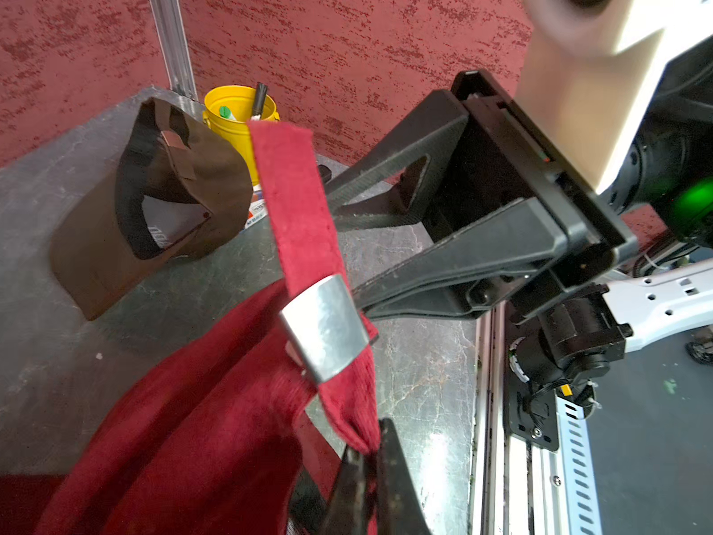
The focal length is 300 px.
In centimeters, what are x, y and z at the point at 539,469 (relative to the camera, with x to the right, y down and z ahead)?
(22.2, 22.8, 35.3)

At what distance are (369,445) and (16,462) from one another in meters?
0.374

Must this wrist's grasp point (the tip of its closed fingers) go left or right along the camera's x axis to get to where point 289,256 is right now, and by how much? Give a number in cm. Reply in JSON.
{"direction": "left", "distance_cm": 2.3}

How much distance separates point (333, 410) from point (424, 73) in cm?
55.3

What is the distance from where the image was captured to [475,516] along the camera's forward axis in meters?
0.317

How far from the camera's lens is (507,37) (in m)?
0.430

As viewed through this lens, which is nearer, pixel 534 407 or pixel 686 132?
pixel 686 132

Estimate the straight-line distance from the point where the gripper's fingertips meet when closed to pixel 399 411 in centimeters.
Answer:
29.5

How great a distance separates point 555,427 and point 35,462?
55.1cm

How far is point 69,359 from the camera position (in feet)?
1.078

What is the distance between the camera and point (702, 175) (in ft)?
0.484

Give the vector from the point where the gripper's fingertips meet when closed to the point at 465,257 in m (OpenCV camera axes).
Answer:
(0.034, -0.053, 0.011)

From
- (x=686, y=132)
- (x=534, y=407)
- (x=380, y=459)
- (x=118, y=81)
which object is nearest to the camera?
(x=380, y=459)

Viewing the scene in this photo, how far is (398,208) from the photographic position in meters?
0.156

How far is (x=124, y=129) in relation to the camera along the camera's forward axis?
0.531 meters

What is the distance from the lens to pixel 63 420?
29.9 centimetres

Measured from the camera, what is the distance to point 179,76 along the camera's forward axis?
64.1 cm

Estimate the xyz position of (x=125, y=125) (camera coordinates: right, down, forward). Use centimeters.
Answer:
(-39.4, -22.8, 53.5)

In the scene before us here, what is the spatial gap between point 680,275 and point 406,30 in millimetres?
471

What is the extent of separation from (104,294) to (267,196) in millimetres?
381

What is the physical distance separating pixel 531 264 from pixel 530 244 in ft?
0.044

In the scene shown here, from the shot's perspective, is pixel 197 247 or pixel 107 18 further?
pixel 107 18

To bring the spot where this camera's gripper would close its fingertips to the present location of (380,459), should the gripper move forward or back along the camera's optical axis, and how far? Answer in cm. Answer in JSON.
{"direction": "back", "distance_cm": 1.9}

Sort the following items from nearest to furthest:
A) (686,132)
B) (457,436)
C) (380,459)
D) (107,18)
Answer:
(380,459)
(686,132)
(457,436)
(107,18)

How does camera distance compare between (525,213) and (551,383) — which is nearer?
(525,213)

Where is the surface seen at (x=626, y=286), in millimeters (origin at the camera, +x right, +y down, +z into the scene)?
(292, 19, 309)

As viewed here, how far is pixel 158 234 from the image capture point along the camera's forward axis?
0.426 metres
